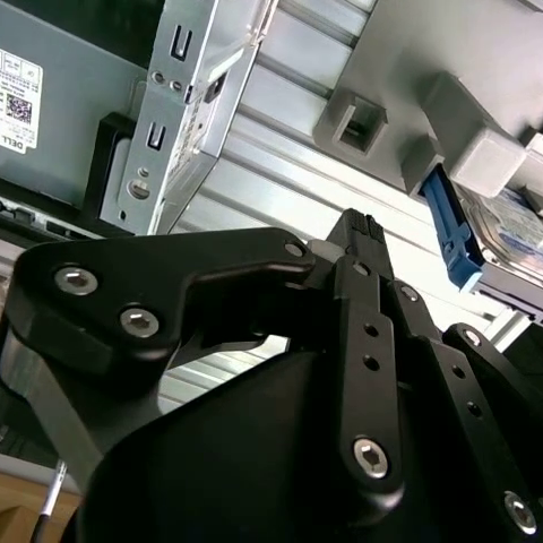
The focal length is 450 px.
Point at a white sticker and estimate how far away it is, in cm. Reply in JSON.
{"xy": [5, 82], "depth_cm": 18.3}
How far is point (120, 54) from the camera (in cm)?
17.8
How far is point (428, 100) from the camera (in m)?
0.324
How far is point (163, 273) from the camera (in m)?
0.085
